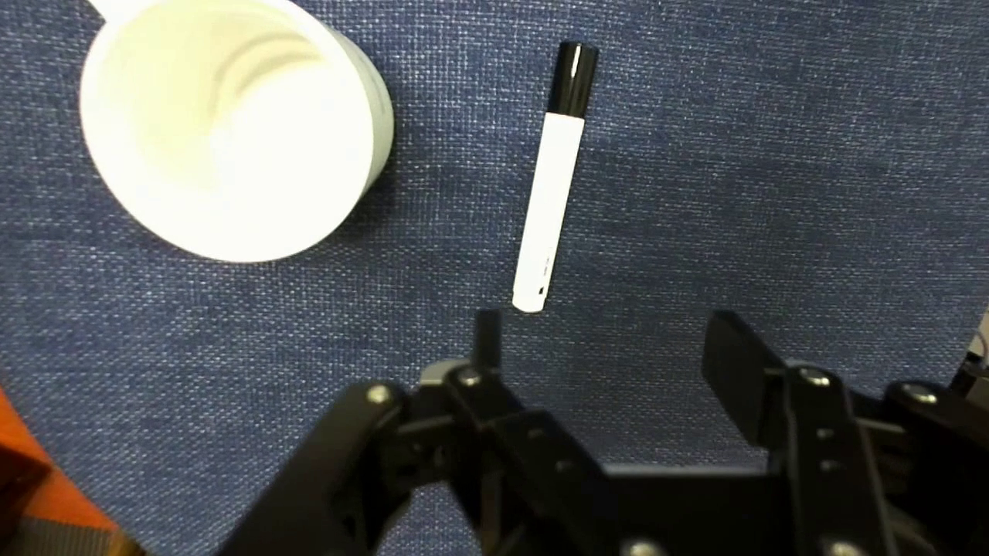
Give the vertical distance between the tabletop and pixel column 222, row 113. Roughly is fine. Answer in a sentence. Relative to the tabletop, the height of pixel column 222, row 113 is 2 cm.
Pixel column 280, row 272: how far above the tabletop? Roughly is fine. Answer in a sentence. Relative to the tabletop, the height of pixel column 280, row 272 is 0 cm.
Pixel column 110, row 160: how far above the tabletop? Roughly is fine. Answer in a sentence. Relative to the tabletop, the height of pixel column 110, row 160 is 11 cm.
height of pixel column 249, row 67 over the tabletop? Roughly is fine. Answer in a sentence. Pixel column 249, row 67 is 2 cm above the tabletop.
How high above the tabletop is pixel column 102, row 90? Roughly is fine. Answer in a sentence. Measured up from the tabletop, pixel column 102, row 90 is at 11 cm.
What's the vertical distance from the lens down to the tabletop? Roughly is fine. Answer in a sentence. The camera is 31 cm above the tabletop.
